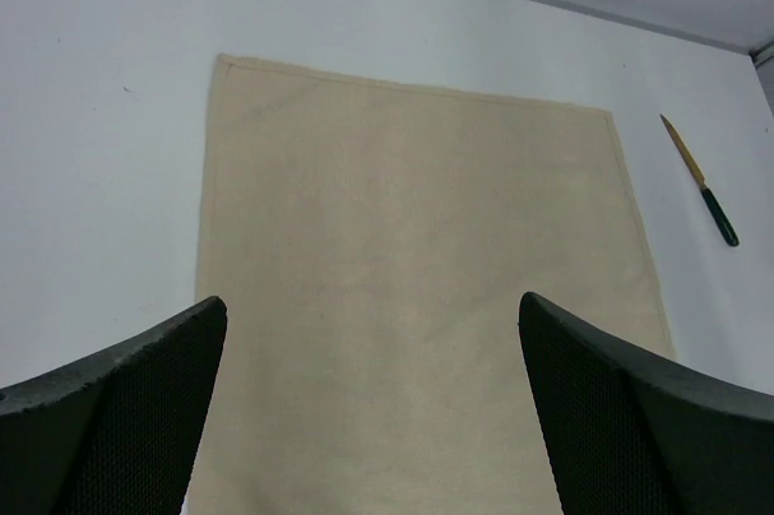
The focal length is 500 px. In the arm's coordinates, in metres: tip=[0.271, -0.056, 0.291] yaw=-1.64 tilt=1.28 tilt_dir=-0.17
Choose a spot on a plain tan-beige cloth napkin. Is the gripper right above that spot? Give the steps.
Plain tan-beige cloth napkin: at (384, 219)
Spot straight below the gripper: (258, 383)
Gap right in the picture ≈ 0.106 m
Gap up in the picture ≈ 0.156 m
Picture right, in the arm's axes = (cos(yaw), sin(yaw)) = (cos(-1.64), sin(-1.64)) = (-0.069, -0.998)
Picture up, in the arm's axes = (-sin(yaw), cos(yaw)) = (0.998, -0.069)
Move = gap right * picture right + gap up * picture up = 0.106 * (-0.069, -0.998) + 0.156 * (0.998, -0.069) = (0.148, -0.117) m
Goal = tip + move = (0.271, -0.056) + (0.148, -0.117) = (0.419, -0.173) m
Length of the move = sqrt(0.148^2 + (-0.117)^2) = 0.189 m
Lined up (within 0.02 m)? 0.189 >= 0.02, so no
